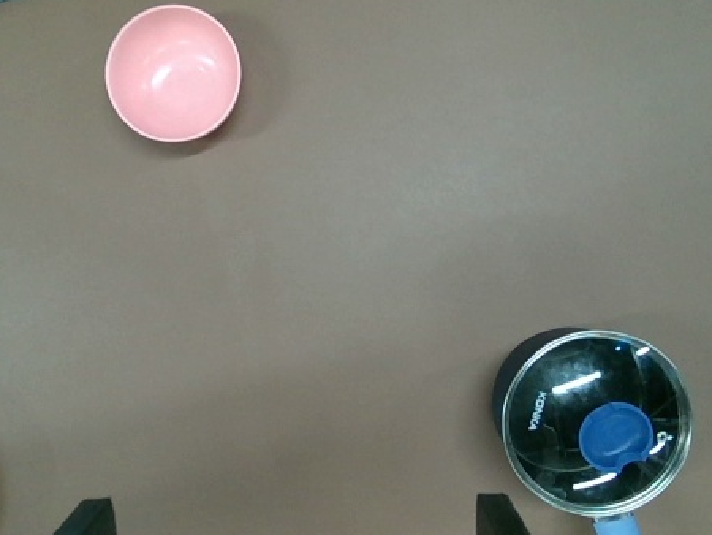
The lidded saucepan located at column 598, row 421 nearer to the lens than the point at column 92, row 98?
yep
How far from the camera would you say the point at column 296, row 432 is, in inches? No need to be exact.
26 inches
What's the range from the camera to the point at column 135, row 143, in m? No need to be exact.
0.66 metres
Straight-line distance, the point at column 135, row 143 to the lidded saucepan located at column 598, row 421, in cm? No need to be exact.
54 centimetres
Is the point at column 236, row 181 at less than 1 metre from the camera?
yep
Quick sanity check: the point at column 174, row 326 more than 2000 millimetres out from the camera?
nope
